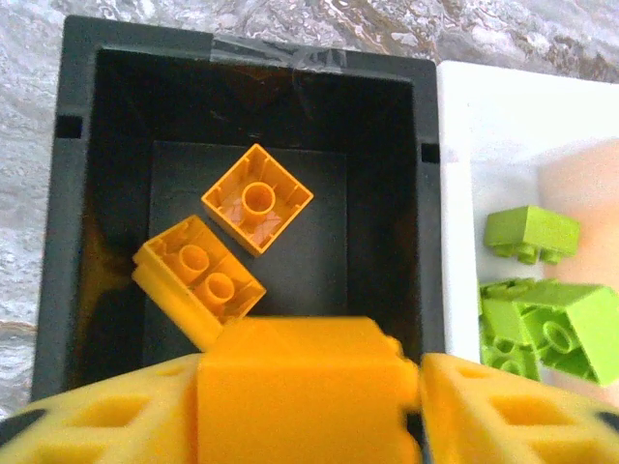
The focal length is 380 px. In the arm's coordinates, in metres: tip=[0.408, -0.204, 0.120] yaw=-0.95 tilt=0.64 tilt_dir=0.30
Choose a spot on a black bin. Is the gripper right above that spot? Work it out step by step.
Black bin: at (162, 106)
Spot straight below the gripper: (319, 375)
Offset right in the picture: about -0.049 m
Offset up in the picture: about 0.091 m
Picture right, in the arm's axes = (cos(yaw), sin(yaw)) = (cos(-0.95), sin(-0.95)) = (0.582, -0.813)
Picture up, in the arm's axes = (-sin(yaw), cos(yaw)) = (0.813, 0.582)
Move = offset right * picture right + offset up * picture up = -0.049 * (0.582, -0.813) + 0.091 * (0.813, 0.582) = (0.045, 0.093) m
Target = tip + move = (0.408, -0.204) + (0.045, 0.093) = (0.453, -0.111) m
Length of the move = sqrt(0.045^2 + 0.093^2) = 0.103 m
Lined up (within 0.02 m)? 0.103 >= 0.02, so no
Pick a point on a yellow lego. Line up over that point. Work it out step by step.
Yellow lego: at (256, 198)
Spot straight below the gripper: (319, 375)
Offset right in the picture: about -0.013 m
Offset up in the picture: about 0.058 m
Picture right, in the arm's axes = (cos(yaw), sin(yaw)) = (cos(-0.95), sin(-0.95)) = (0.582, -0.813)
Picture up, in the arm's axes = (-sin(yaw), cos(yaw)) = (0.813, 0.582)
Move = offset right * picture right + offset up * picture up = -0.013 * (0.582, -0.813) + 0.058 * (0.813, 0.582) = (0.040, 0.044) m
Target = tip + move = (0.408, -0.204) + (0.040, 0.044) = (0.448, -0.160) m
Length of the move = sqrt(0.040^2 + 0.044^2) = 0.059 m
Lined up before moving (within 0.02 m)? 0.059 >= 0.02, so no
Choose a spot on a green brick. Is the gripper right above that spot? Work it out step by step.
Green brick: at (529, 232)
Spot straight below the gripper: (319, 375)
Offset right in the picture: about 0.121 m
Offset up in the picture: about 0.049 m
Picture right, in the arm's axes = (cos(yaw), sin(yaw)) = (cos(-0.95), sin(-0.95)) = (0.582, -0.813)
Picture up, in the arm's axes = (-sin(yaw), cos(yaw)) = (0.813, 0.582)
Move = offset right * picture right + offset up * picture up = 0.121 * (0.582, -0.813) + 0.049 * (0.813, 0.582) = (0.110, -0.070) m
Target = tip + move = (0.408, -0.204) + (0.110, -0.070) = (0.518, -0.274) m
Length of the move = sqrt(0.110^2 + (-0.070)^2) = 0.130 m
Lined up (within 0.02 m)? 0.130 >= 0.02, so no
